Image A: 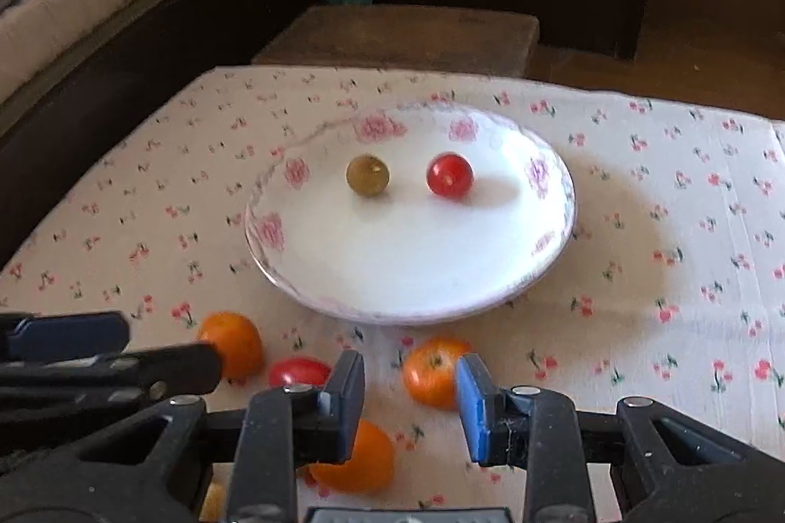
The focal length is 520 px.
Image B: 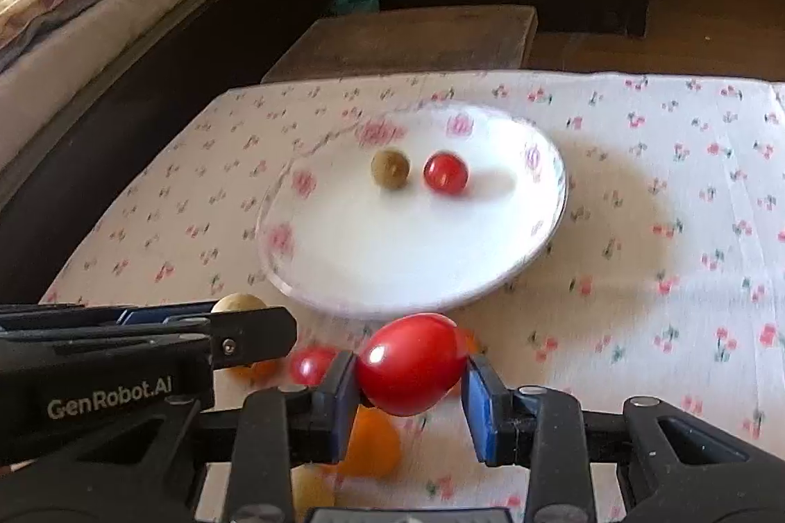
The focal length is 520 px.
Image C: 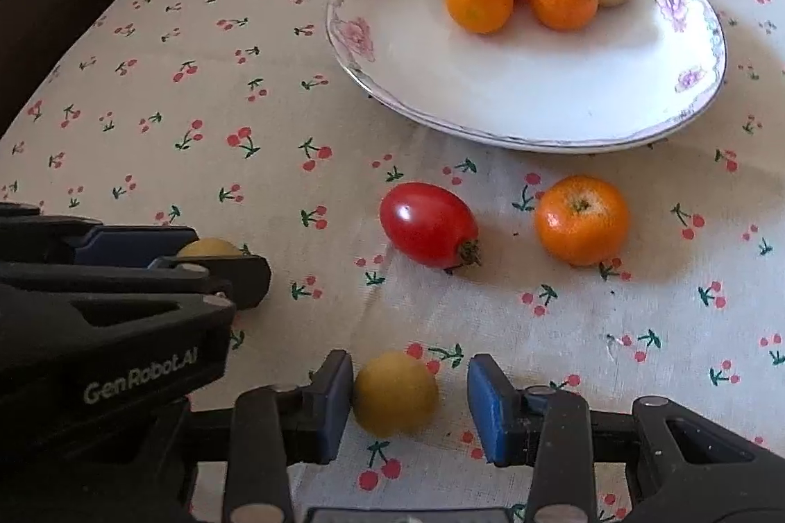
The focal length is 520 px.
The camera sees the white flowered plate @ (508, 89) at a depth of 0.22 metres.
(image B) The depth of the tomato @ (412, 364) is 0.13 metres.
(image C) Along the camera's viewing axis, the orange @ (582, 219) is 0.17 metres out.
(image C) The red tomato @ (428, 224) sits 0.18 metres from the camera.
